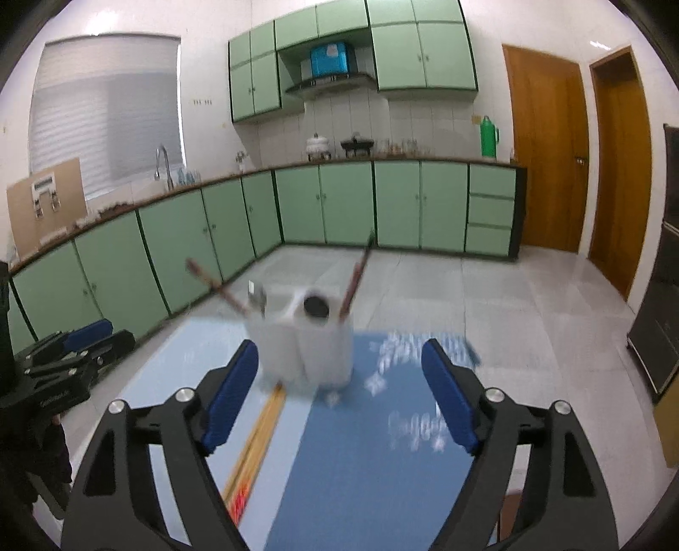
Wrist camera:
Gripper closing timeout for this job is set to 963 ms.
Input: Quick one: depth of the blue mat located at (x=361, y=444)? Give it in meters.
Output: 0.26
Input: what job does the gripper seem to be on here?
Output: It looks like it's handling chopsticks and utensils around a white holder on the table.
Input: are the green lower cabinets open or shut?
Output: The green lower cabinets are shut.
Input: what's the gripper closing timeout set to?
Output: The gripper closing timeout is 963 ms.
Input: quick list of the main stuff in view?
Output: Gripper fingers, white holder with utensils, chopsticks, blue cloth, green cabinets, stove, sink faucet, wooden doors.
